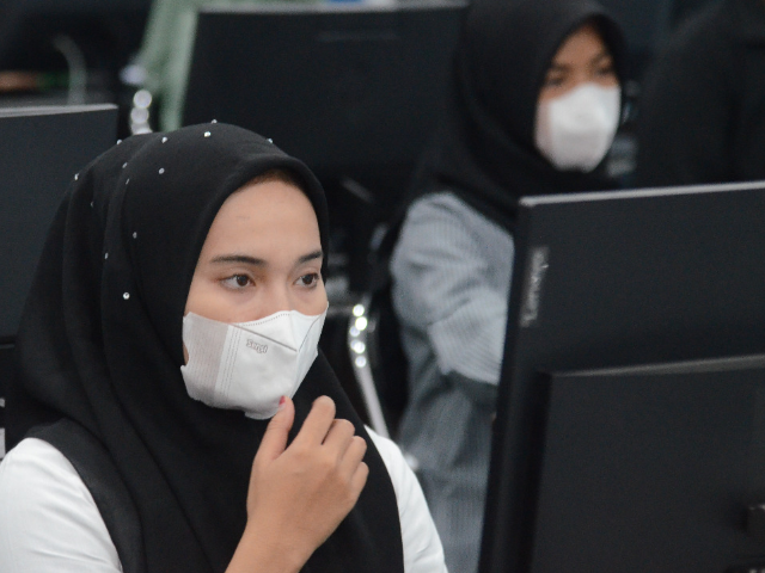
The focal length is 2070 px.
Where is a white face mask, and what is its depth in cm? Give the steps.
Location: (249, 359)
Edge pixels: (183, 375), (316, 345)
Span in the image = sqrt((316 - 183)^2 + (375 - 345)^2) = 136 px
Actual span: about 13.3 cm
Depth = focal length * actual span / span in the image = 2070 * 13.3 / 136 = 202.4 cm
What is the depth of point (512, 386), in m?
1.91
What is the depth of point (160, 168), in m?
2.06
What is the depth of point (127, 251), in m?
2.07
